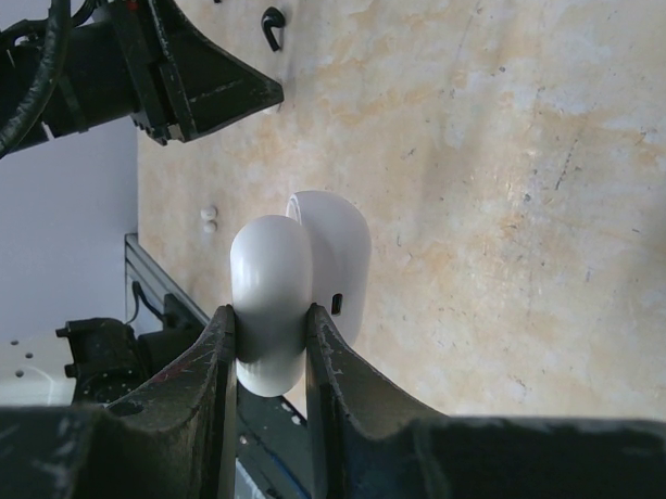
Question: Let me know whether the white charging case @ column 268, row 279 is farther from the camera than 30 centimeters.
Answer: nope

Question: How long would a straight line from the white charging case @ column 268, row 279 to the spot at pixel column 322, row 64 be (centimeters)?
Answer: Just about 24.1 centimeters.

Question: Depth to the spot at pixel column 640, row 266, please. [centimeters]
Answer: 19.1 centimeters from the camera.

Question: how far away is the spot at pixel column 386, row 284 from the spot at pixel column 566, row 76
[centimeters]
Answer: Close to 14.9 centimeters.

